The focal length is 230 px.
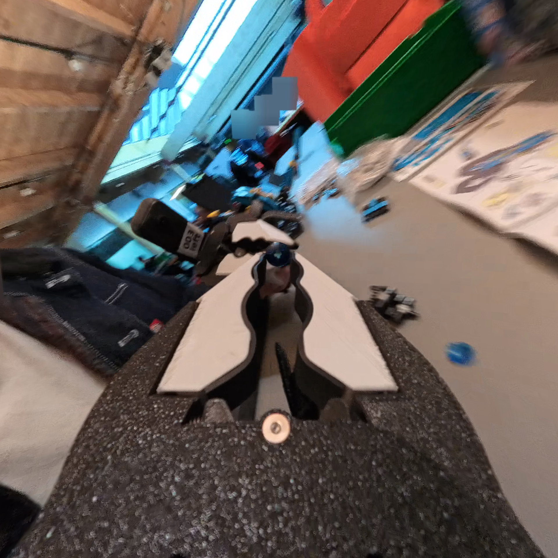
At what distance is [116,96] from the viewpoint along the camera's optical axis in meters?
4.177

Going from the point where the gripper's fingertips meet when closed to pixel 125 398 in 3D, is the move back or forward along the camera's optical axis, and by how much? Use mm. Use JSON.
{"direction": "back", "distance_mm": 91}

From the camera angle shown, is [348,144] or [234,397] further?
[348,144]

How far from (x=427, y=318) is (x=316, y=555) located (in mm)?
204

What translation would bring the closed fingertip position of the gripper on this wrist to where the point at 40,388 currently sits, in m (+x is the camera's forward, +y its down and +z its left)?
(0.089, 0.127, 0.244)

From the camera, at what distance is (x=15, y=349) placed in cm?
24.3

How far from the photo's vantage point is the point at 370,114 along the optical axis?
0.443 meters

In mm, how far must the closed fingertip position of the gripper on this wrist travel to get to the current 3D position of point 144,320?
298

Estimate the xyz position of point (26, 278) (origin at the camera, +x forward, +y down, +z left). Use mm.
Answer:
(284, -1, 307)

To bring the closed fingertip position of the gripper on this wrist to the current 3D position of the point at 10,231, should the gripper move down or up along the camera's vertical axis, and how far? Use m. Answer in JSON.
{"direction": "up", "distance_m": 0.911}

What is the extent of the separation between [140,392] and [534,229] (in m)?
0.255

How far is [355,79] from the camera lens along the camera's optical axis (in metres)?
0.576

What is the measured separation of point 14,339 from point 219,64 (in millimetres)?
6423

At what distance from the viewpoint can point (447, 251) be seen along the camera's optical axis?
22.6cm

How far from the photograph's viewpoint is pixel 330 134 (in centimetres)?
63.3

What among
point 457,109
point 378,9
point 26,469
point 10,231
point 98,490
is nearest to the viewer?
point 98,490

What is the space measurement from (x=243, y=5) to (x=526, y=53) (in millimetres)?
6392

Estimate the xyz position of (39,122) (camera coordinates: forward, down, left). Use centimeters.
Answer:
(353.6, -235.9, 361.9)

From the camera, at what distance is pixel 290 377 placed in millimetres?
272

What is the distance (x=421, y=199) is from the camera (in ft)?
0.991

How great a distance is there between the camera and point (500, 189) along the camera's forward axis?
211 millimetres

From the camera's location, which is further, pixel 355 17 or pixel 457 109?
pixel 355 17

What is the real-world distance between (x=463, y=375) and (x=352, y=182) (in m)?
0.351

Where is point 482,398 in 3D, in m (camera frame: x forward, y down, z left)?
(0.144, 0.073, -0.125)

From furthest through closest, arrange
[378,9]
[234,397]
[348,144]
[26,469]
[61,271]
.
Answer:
[378,9], [348,144], [61,271], [26,469], [234,397]

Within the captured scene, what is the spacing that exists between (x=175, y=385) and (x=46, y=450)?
11.25 inches

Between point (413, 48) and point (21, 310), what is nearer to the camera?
point (21, 310)
